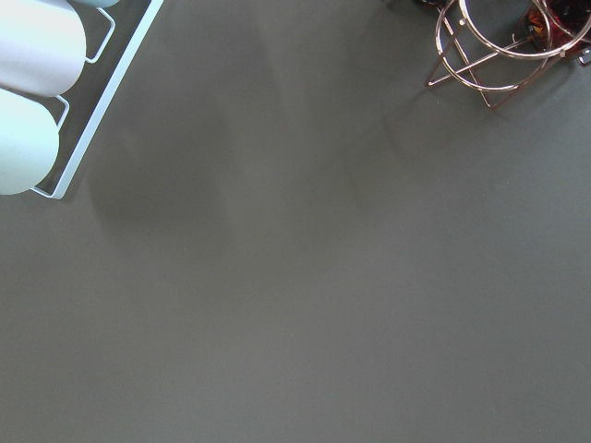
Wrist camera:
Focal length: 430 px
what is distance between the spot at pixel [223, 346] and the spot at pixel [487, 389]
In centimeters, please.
My estimate is 23.2 centimeters.
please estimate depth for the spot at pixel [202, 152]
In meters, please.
I'd say 0.398 meters.
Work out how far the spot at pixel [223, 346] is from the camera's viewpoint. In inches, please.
It's roughly 15.2 inches from the lens.
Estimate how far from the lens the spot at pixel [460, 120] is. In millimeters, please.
It's 383 millimeters away.
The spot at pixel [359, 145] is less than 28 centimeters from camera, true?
no
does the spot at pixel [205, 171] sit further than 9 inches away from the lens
yes
